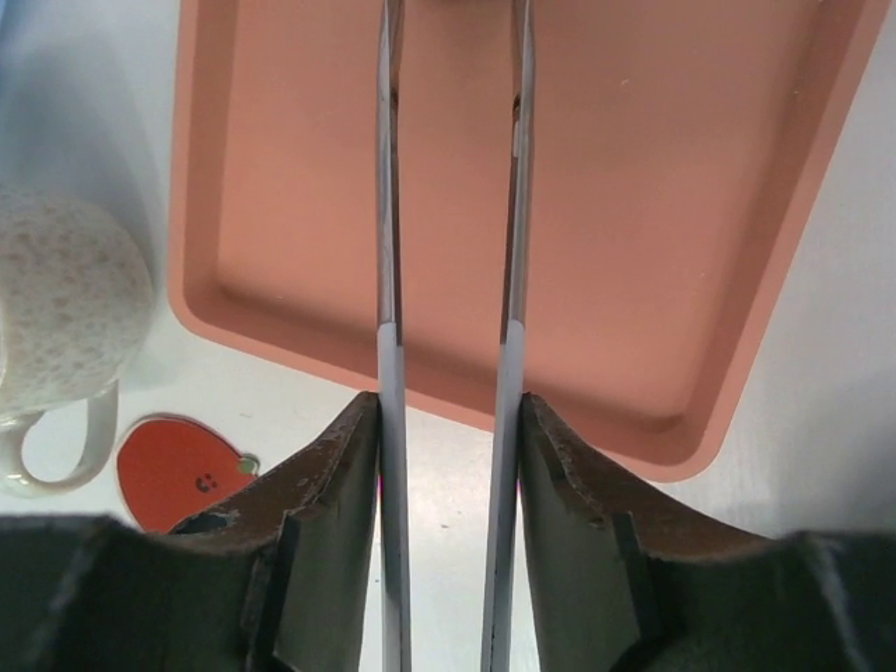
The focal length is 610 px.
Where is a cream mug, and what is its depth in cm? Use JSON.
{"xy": [6, 286], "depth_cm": 20.4}
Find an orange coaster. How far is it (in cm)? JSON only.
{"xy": [184, 469], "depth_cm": 30.8}
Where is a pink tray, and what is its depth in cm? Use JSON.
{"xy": [695, 91], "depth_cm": 21.3}
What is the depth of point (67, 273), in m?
0.223
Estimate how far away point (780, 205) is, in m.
0.201
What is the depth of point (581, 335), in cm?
24.2
